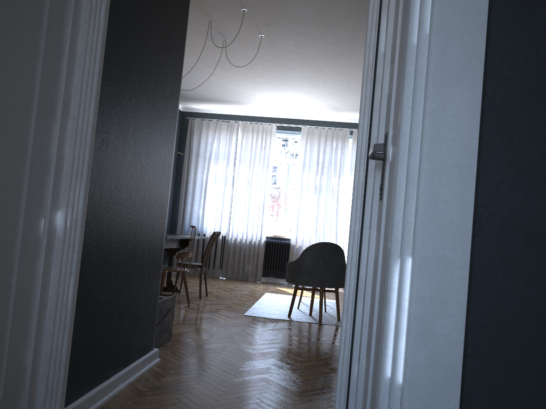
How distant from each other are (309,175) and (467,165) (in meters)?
7.56

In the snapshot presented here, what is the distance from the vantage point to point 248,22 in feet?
16.0

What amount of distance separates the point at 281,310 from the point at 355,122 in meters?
4.31

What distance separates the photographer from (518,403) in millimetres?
652

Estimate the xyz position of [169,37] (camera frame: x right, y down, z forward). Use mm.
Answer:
(-579, -978, 2639)

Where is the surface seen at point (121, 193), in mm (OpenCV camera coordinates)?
(-704, -86, 2195)

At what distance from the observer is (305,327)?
4415mm

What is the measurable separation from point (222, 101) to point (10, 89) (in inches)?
266

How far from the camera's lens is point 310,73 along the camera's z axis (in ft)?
20.5

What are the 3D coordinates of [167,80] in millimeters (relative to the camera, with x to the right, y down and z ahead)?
(-597, -745, 2666)

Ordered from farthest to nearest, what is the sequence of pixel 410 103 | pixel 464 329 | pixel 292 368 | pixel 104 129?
pixel 292 368 → pixel 104 129 → pixel 410 103 → pixel 464 329

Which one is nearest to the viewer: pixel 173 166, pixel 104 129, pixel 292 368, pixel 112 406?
pixel 104 129

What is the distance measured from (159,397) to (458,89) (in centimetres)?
209

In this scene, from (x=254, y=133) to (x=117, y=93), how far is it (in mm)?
6367

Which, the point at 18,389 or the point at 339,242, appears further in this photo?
the point at 339,242

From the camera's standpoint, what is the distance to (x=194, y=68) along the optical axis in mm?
6480

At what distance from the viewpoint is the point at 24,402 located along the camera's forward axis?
1606 millimetres

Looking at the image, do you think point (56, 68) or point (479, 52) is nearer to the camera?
point (479, 52)

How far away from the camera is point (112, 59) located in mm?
1993

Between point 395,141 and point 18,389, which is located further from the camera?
point 18,389

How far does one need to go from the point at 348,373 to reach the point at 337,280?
321cm

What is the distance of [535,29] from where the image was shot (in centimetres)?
68

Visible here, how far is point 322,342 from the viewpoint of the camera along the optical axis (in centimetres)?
384
